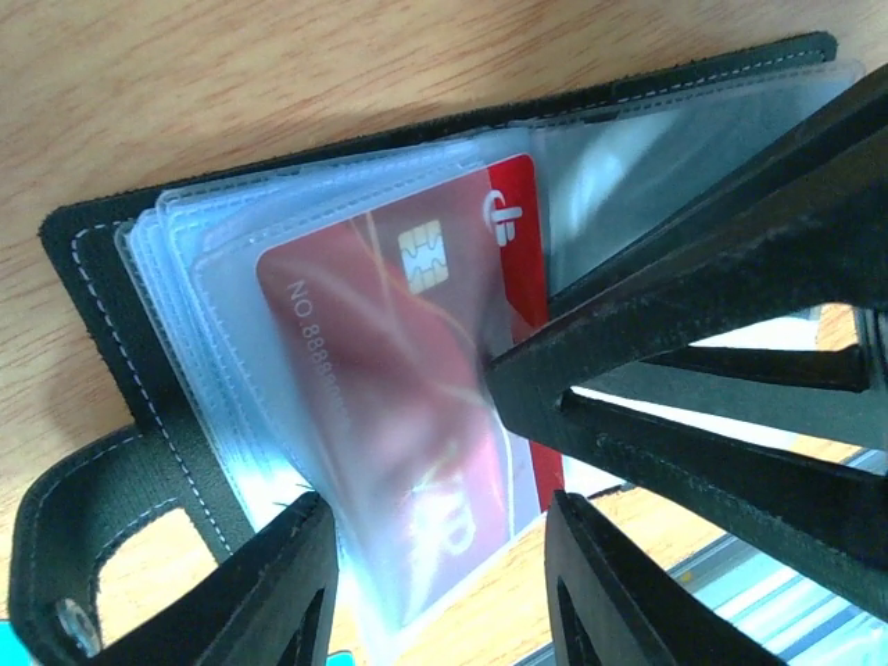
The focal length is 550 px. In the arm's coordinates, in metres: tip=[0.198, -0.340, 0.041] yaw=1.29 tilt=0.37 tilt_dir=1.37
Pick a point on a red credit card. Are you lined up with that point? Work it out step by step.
Red credit card: pixel (393, 312)
Going straight down, the gripper lands at: (418, 473)
Offset right in the picture: about -0.004 m
Offset up in the picture: about 0.034 m
Picture right, in the arm's axes = (cos(yaw), sin(yaw)) = (cos(1.29), sin(1.29)) = (0.277, 0.961)
Picture up, in the arm's axes = (-sin(yaw), cos(yaw)) = (-0.961, 0.277)
Move = offset right * picture right + offset up * picture up = -0.004 * (0.277, 0.961) + 0.034 * (-0.961, 0.277) = (-0.034, 0.006) m
Target = tip + move = (0.198, -0.340) + (-0.034, 0.006) = (0.164, -0.334) m
Distance to move = sqrt((-0.034)^2 + 0.006^2) = 0.035 m
Lined up (within 0.02 m)? 0.035 >= 0.02, so no
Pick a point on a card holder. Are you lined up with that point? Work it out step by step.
Card holder: pixel (78, 232)
Going straight down, the gripper lands at: (418, 473)
Offset right in the picture: about -0.051 m
Offset up in the picture: about 0.049 m
Picture right, in the arm's axes = (cos(yaw), sin(yaw)) = (cos(1.29), sin(1.29)) = (0.277, 0.961)
Picture up, in the arm's axes = (-sin(yaw), cos(yaw)) = (-0.961, 0.277)
Move = offset right * picture right + offset up * picture up = -0.051 * (0.277, 0.961) + 0.049 * (-0.961, 0.277) = (-0.061, -0.035) m
Target = tip + move = (0.198, -0.340) + (-0.061, -0.035) = (0.137, -0.375) m
Distance to move = sqrt((-0.061)^2 + (-0.035)^2) = 0.070 m
Lined up (within 0.02 m)? 0.070 >= 0.02, so no
